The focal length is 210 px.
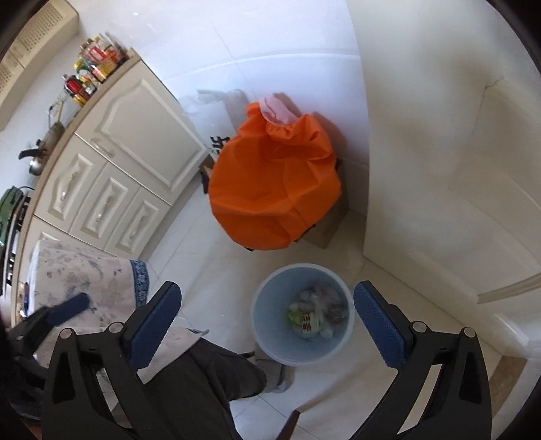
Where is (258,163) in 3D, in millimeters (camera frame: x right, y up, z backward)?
(-19, 143, -493)

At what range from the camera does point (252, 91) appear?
0.477 metres

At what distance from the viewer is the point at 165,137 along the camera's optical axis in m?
0.844

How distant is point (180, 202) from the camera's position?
1.087 m

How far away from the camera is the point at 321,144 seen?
407mm

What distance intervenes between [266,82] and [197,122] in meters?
0.274

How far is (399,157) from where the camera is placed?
0.212 metres

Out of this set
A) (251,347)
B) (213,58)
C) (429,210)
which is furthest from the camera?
(251,347)

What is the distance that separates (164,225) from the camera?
106.0 centimetres

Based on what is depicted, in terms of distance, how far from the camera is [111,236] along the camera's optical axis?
2.715 feet

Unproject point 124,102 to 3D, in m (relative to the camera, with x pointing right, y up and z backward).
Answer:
(-0.582, 0.494, -0.609)

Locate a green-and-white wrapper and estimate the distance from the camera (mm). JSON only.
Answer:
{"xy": [306, 322], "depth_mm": 596}

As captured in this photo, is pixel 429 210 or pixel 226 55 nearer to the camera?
pixel 429 210

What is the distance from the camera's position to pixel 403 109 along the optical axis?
150 mm

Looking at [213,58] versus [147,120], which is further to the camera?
[147,120]

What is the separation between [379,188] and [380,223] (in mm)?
123

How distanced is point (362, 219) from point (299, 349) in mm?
503

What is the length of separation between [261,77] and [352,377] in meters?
0.911
